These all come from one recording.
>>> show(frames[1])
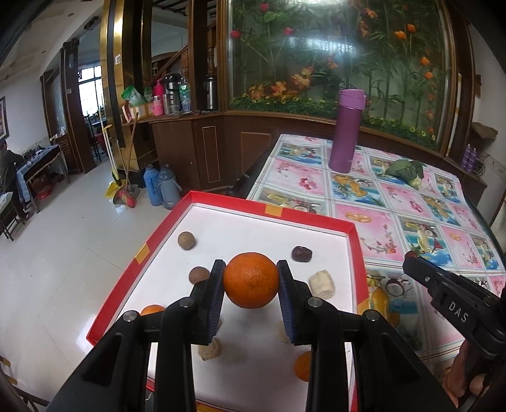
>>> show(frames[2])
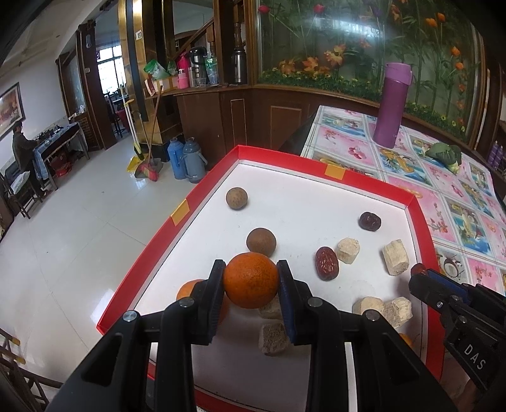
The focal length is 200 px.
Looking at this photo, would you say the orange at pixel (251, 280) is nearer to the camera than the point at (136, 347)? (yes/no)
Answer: No.
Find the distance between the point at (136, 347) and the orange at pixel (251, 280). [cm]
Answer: Just about 6.6 centimetres.
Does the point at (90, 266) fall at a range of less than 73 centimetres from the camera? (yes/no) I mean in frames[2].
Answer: No.
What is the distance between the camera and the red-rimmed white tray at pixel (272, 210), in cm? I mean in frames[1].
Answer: 28.8 centimetres.
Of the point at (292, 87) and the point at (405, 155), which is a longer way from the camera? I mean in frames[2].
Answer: Farther: the point at (292, 87)
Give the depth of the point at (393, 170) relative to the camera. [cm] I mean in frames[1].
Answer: About 46.1 centimetres from the camera.
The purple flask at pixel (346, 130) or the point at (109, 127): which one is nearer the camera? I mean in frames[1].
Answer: The purple flask at pixel (346, 130) is the nearer one.
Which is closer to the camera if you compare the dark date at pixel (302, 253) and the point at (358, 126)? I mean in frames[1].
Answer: It's the dark date at pixel (302, 253).
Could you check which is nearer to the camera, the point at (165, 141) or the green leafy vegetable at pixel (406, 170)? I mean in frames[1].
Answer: I'd say the green leafy vegetable at pixel (406, 170).
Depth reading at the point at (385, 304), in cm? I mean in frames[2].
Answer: It's 12.1 centimetres away.
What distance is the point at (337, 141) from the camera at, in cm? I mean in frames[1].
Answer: Estimated at 43.2 centimetres.
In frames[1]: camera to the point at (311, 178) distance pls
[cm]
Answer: About 43.7 centimetres.
